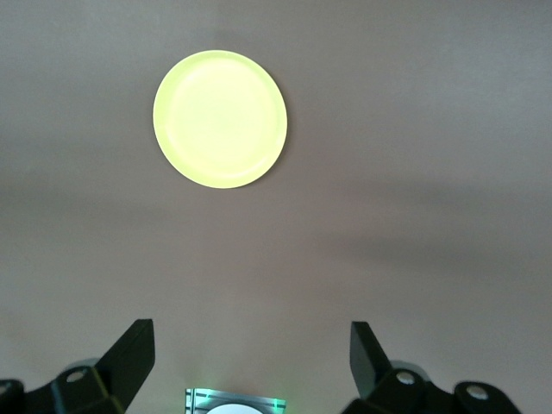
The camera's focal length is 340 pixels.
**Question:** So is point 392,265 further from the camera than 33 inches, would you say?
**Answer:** No

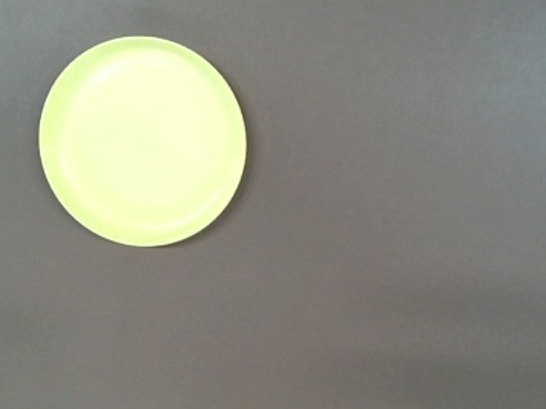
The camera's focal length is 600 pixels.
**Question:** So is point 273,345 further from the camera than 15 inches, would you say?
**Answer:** Yes

